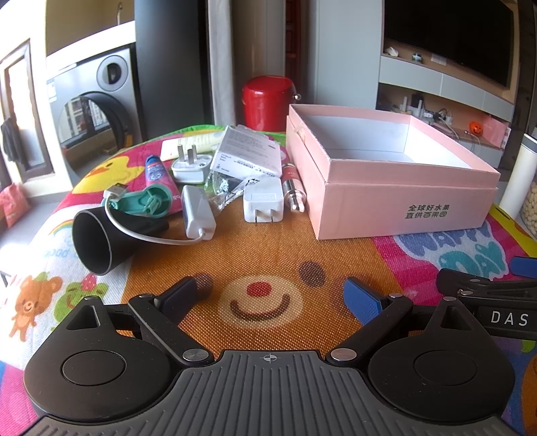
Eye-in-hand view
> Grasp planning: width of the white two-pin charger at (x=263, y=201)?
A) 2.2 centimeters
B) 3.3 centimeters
B)
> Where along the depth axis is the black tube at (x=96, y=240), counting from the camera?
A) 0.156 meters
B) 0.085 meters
A)
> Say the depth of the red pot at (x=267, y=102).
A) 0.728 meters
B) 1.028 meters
B)
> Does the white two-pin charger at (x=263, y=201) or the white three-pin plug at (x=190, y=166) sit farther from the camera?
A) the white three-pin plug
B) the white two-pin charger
A)
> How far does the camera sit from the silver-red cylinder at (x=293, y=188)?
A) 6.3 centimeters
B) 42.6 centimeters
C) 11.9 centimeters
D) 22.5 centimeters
D)
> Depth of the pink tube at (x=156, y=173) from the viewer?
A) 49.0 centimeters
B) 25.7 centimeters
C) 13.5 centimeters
B)
